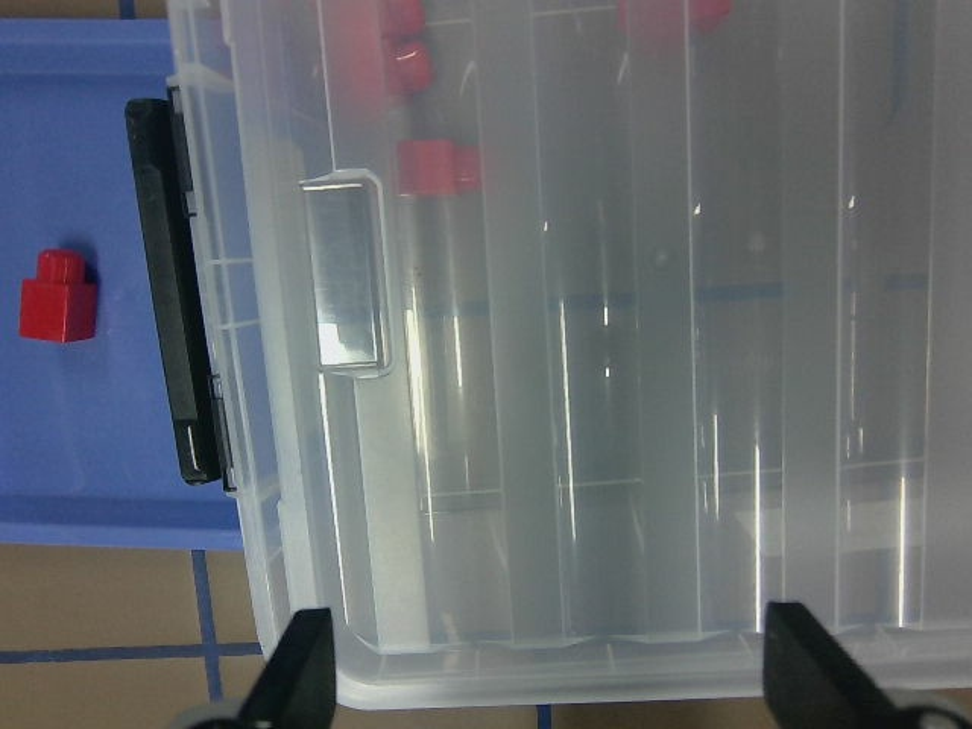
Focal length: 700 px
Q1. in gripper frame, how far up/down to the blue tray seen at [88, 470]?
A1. Down 5.1 centimetres.

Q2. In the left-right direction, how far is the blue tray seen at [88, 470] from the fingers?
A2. Left 29.4 centimetres.

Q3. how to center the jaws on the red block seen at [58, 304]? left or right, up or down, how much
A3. Left 28.7 centimetres and up 6.5 centimetres.

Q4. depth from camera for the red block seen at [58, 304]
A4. 44.3 centimetres.

